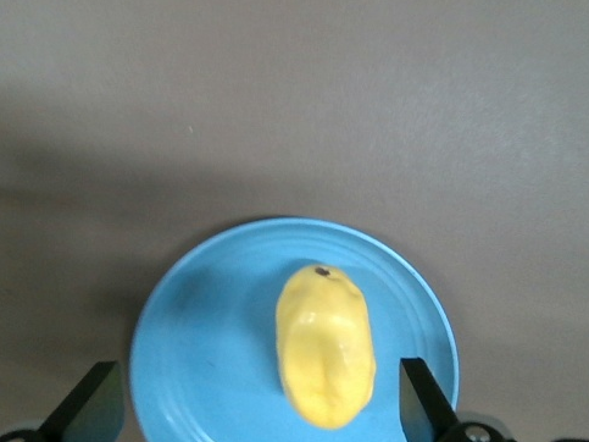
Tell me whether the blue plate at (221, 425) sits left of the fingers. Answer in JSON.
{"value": true}

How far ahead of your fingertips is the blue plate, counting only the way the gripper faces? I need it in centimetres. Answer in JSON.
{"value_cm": 12.4}

